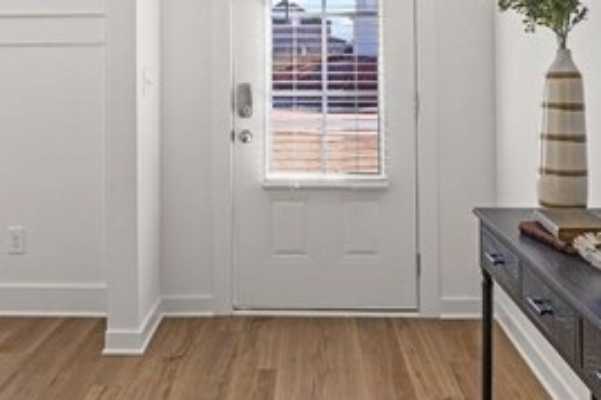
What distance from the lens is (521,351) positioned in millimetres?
3474

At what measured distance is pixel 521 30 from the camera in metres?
3.37

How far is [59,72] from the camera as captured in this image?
13.7ft

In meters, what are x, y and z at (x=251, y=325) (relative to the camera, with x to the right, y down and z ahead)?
(-0.23, 0.61, 4.02)

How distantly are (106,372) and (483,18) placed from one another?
2431mm

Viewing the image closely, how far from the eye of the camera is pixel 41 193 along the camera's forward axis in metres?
4.26

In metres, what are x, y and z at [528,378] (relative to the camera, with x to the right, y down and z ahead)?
(0.93, 0.72, 3.20)

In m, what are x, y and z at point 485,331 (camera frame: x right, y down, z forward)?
(0.57, 0.40, 2.39)

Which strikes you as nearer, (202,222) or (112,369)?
(112,369)

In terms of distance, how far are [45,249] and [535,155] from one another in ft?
8.39

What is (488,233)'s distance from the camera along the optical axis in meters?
2.40

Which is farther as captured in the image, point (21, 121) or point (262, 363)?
point (21, 121)

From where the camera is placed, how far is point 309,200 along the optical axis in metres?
4.11

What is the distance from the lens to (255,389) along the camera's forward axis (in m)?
3.17

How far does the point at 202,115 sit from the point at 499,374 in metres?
1.93

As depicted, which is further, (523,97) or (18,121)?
(18,121)

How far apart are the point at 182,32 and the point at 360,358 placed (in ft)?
6.07

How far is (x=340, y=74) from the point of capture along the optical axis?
158 inches

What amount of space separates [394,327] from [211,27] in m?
1.76

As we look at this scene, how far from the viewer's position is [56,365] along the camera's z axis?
3557mm

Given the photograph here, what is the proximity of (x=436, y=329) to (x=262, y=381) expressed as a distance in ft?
3.42
